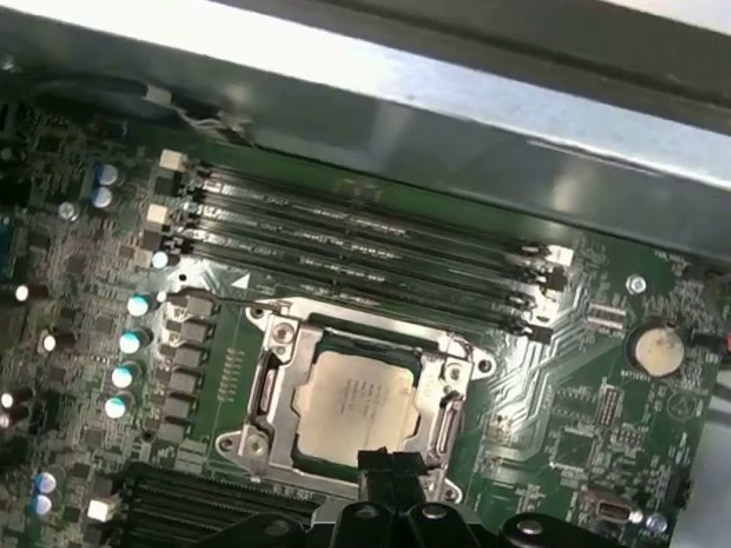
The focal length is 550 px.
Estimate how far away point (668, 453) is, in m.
0.23
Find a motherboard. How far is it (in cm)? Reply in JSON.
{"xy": [249, 314], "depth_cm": 22.2}
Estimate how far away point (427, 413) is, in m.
0.22
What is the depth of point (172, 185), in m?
0.20
